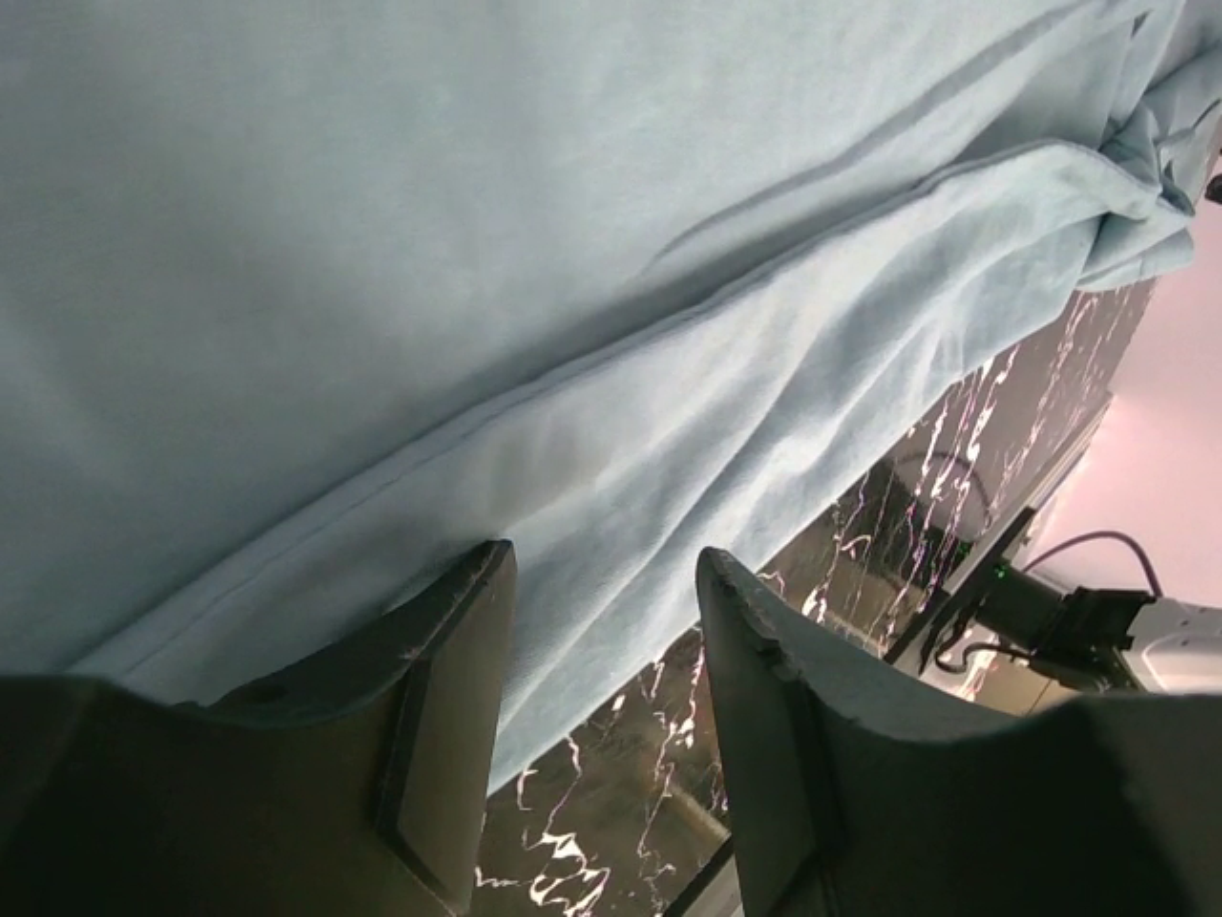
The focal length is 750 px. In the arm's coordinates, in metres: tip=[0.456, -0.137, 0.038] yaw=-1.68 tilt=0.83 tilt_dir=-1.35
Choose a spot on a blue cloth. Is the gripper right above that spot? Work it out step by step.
Blue cloth: at (379, 287)
Going straight down, the gripper lands at: (556, 529)
Offset right in the picture ≈ -0.028 m
Offset up in the picture ≈ 0.060 m
Picture right, in the arm's axes = (cos(yaw), sin(yaw)) = (cos(-1.68), sin(-1.68)) = (-0.109, -0.994)
Picture up, in the arm's axes = (-sin(yaw), cos(yaw)) = (0.994, -0.109)
Move = offset right * picture right + offset up * picture up = -0.028 * (-0.109, -0.994) + 0.060 * (0.994, -0.109) = (0.063, 0.021) m
Goal = tip + move = (0.456, -0.137) + (0.063, 0.021) = (0.519, -0.116) m
Length of the move = sqrt(0.063^2 + 0.021^2) = 0.066 m
Lined up (within 0.02 m)? 0.066 >= 0.02, so no
